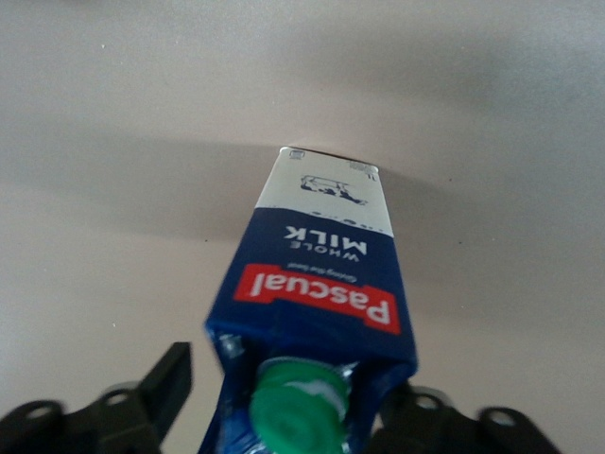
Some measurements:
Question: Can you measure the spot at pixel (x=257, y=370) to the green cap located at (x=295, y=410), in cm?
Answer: 2.0 centimetres

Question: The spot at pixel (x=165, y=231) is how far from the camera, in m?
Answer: 0.323 metres

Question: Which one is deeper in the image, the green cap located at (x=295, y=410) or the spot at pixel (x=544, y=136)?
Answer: the spot at pixel (x=544, y=136)

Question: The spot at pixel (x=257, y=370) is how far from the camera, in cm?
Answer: 12.4 centimetres

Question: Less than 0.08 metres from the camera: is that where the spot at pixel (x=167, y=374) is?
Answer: no

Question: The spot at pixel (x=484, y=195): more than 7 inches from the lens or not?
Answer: yes

